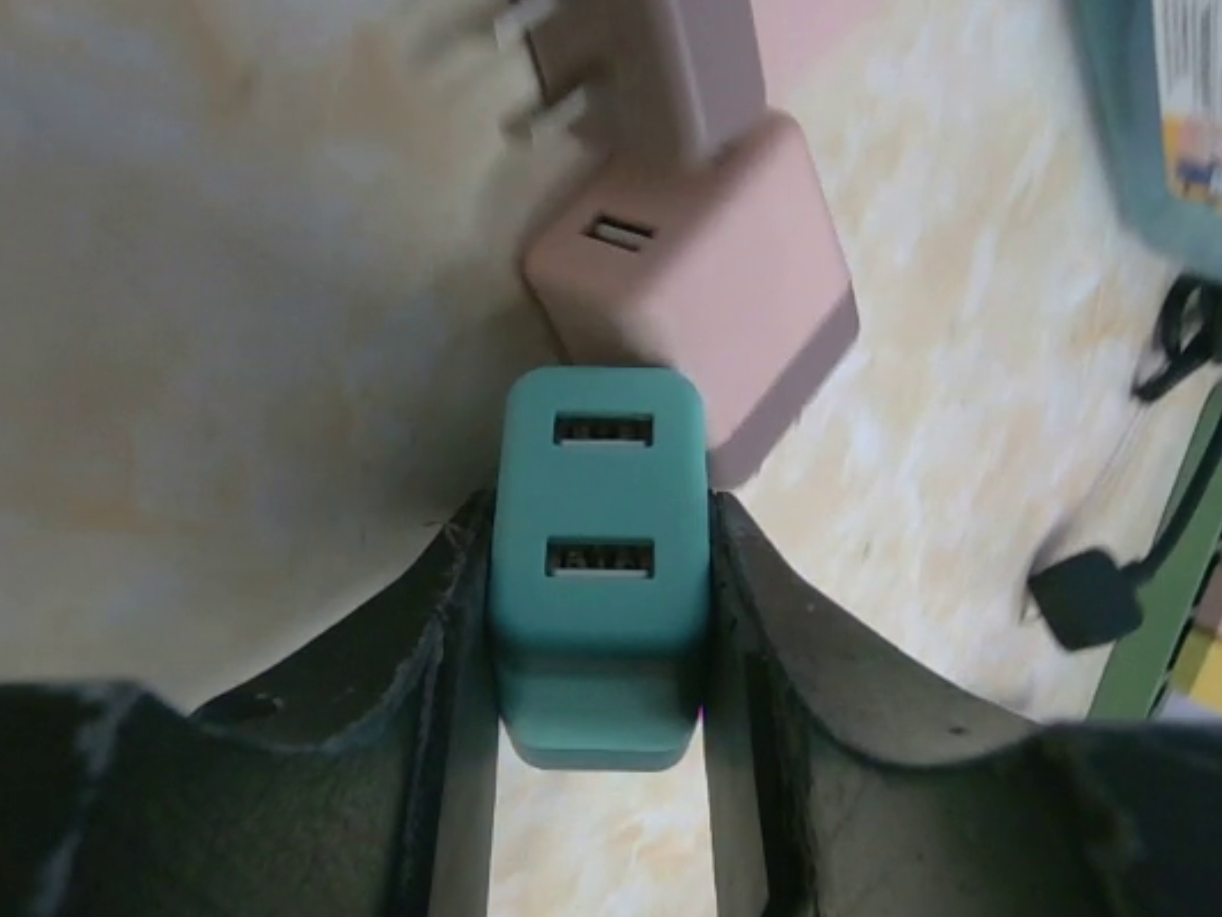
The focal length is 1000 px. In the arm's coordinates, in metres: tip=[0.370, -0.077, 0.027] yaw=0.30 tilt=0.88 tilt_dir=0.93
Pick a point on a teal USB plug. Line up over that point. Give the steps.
Teal USB plug: at (600, 628)
Spot straight below the gripper: (528, 476)
Error right in the image ≈ -0.026 m (as if seen from straight overhead; perspective puts the point's pixel right of the landing spot)
Error up in the image ≈ 0.007 m (as if seen from straight overhead; perspective puts the point's pixel below the landing spot)
Image right, in the arm's axes = (cos(yaw), sin(yaw)) = (cos(0.30), sin(0.30)) = (0.955, 0.296)
Image up, in the arm's axes = (-sin(yaw), cos(yaw)) = (-0.296, 0.955)
Move = error right · image right + error up · image up = -0.026 · (0.955, 0.296) + 0.007 · (-0.296, 0.955) = (-0.027, -0.001) m
Target = tip + move = (0.370, -0.077) + (-0.027, -0.001) = (0.343, -0.078) m
Distance to move = √((-0.027)² + (-0.001)²) = 0.027 m
Lined up before the move (within 0.02 m)? 0.027 ≥ 0.02, so no
